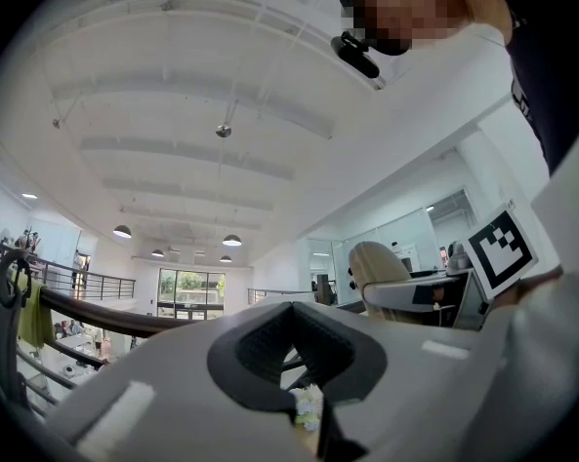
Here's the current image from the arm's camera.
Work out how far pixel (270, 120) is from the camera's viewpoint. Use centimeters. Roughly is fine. 229 centimeters
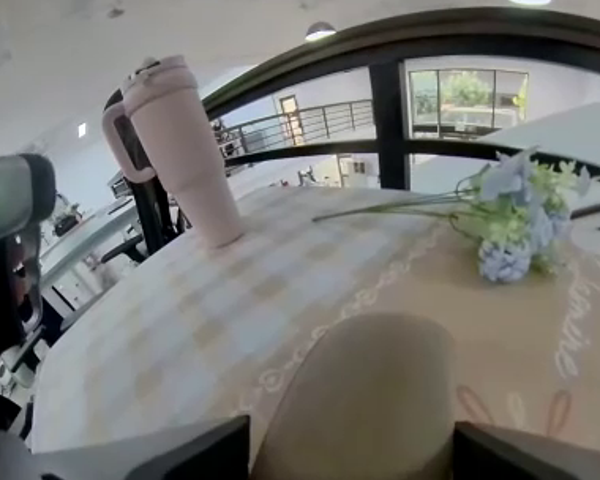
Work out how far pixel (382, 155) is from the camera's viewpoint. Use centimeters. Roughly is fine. 49 centimeters
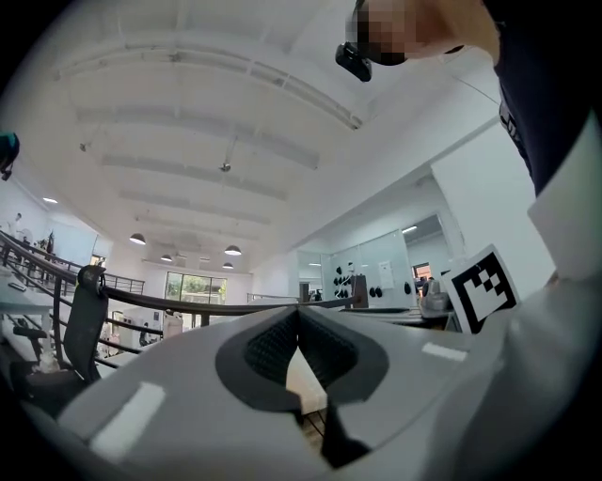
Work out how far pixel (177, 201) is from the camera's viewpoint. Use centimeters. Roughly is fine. 379 centimeters
